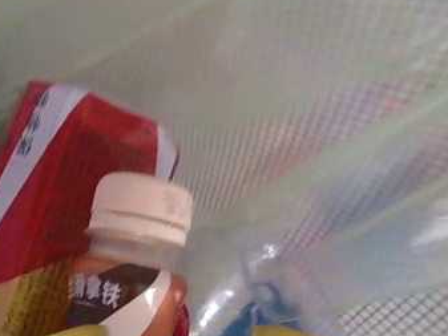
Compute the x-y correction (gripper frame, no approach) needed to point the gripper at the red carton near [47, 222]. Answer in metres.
Aligning the claw with the red carton near [47, 222] in the gripper's frame takes 0.043 metres to the left and 0.030 metres down.
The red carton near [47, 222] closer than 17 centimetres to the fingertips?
yes
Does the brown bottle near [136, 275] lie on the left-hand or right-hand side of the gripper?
It's left for the brown bottle near [136, 275].
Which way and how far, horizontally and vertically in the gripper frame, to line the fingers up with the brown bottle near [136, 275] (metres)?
Go 0.013 metres to the left and 0.033 metres down.
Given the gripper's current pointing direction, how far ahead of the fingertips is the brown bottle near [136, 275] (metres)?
That'd be 0.048 metres.
